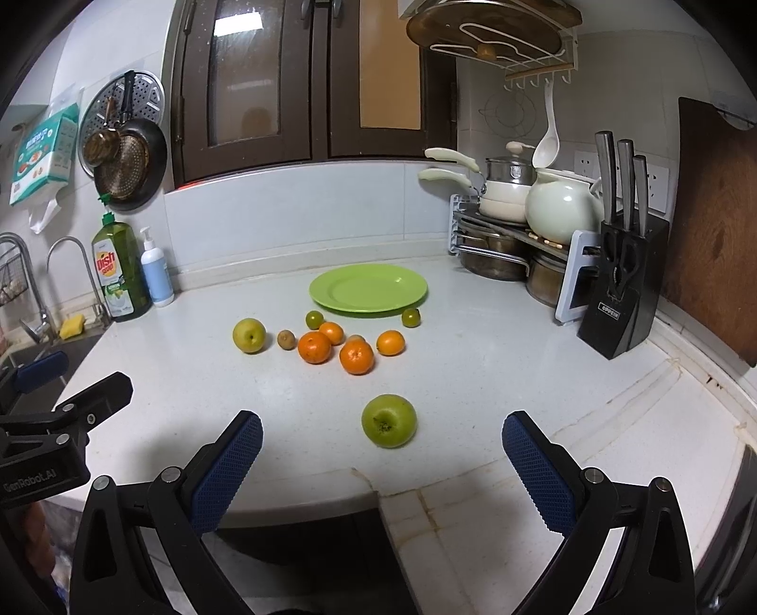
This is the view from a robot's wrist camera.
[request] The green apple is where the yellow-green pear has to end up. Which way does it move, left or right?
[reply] right
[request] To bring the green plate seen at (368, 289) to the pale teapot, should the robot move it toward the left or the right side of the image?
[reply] right
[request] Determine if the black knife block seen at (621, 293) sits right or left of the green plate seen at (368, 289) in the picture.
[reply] right
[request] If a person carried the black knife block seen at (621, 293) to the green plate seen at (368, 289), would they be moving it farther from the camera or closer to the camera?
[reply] farther
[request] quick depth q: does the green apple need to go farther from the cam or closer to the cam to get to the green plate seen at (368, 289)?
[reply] farther
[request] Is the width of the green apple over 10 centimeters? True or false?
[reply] False.
